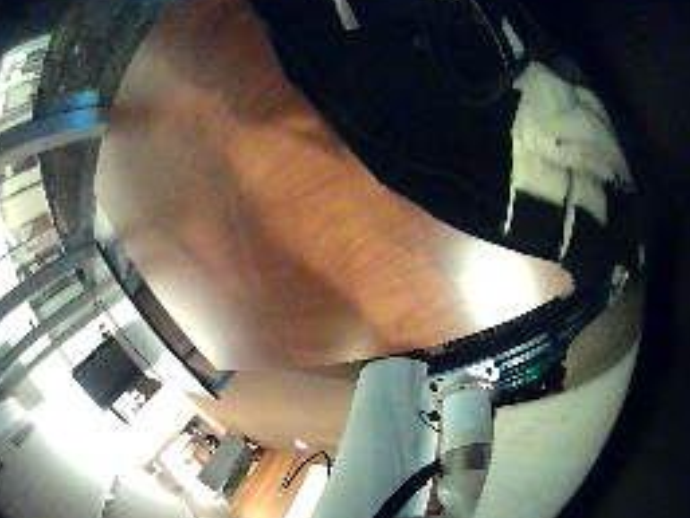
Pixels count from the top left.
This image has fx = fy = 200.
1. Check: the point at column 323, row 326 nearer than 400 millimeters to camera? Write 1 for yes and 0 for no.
1
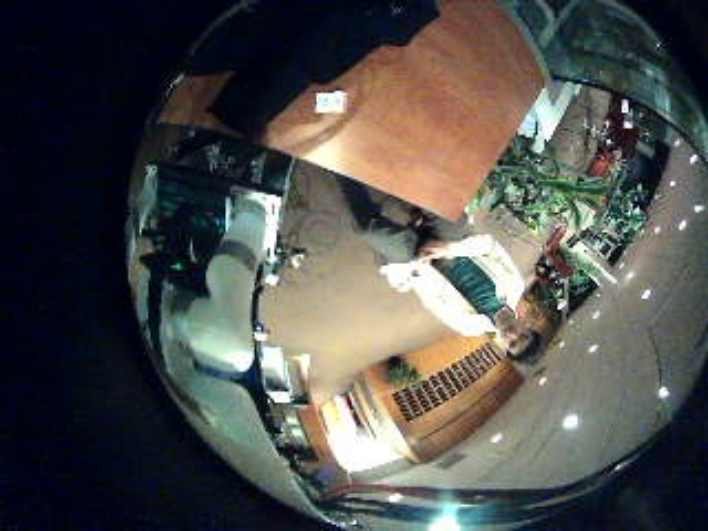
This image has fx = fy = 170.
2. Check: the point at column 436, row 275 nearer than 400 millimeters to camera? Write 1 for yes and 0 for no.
0
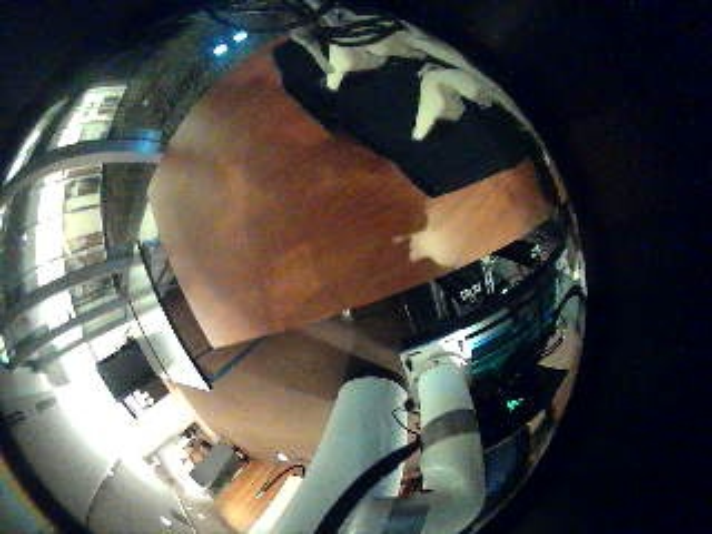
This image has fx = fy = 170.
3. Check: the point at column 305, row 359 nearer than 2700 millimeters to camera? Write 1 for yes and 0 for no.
1
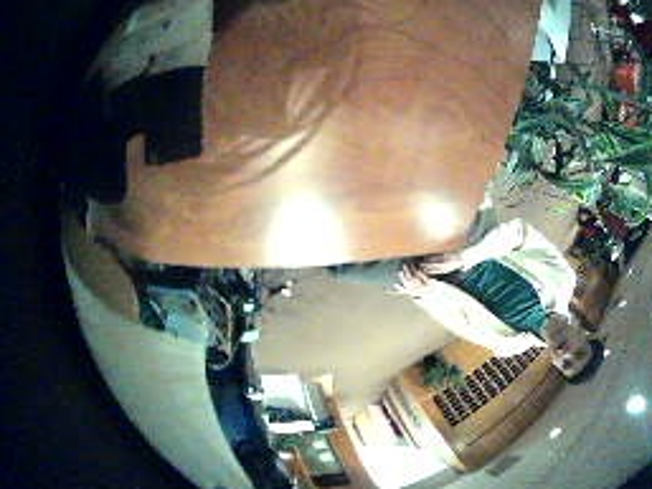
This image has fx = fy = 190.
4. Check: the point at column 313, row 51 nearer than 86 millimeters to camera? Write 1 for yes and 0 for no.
0
